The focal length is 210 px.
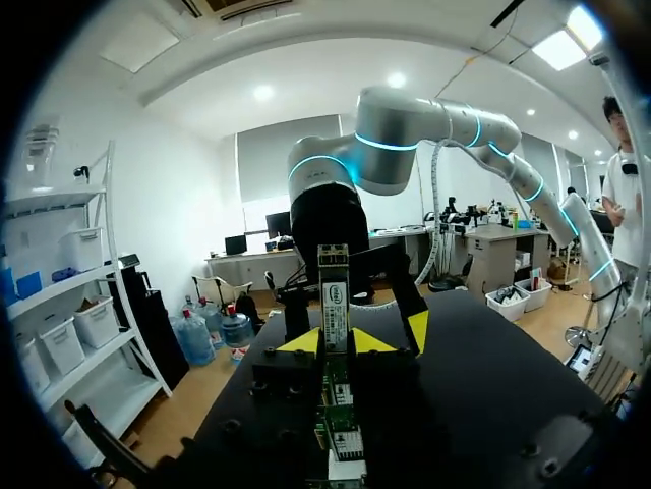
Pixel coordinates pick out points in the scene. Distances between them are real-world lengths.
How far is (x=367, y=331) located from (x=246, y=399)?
343 mm

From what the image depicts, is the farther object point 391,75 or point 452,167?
point 452,167

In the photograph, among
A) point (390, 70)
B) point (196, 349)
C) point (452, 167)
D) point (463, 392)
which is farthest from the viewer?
point (452, 167)

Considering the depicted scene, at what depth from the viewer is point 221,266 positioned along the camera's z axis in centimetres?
277.2

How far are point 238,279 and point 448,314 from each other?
3.219m

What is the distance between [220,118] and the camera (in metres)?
2.124

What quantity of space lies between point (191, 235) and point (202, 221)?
325 millimetres

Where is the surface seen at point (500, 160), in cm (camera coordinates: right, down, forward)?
(43.7, -23.4, 40.4)

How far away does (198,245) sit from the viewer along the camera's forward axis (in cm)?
230.3

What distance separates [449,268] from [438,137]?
7.786 ft

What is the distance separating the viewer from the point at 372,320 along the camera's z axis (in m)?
0.580

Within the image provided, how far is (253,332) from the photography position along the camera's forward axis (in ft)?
4.968

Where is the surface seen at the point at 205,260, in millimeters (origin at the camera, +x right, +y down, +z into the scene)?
(-1646, 141, 2362)

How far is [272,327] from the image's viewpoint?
59.9 centimetres

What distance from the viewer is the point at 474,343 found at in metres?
0.373

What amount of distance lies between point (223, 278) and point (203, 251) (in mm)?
550

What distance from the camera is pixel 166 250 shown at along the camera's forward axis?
1.704m

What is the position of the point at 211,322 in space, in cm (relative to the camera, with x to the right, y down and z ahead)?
(-111.0, 65.2, 159.6)

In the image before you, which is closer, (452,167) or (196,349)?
(196,349)

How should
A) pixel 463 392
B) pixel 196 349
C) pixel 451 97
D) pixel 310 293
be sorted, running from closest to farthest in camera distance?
pixel 310 293, pixel 463 392, pixel 196 349, pixel 451 97

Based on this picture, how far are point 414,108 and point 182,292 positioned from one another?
8.244 ft

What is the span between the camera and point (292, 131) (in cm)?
279.4

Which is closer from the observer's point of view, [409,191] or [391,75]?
[391,75]
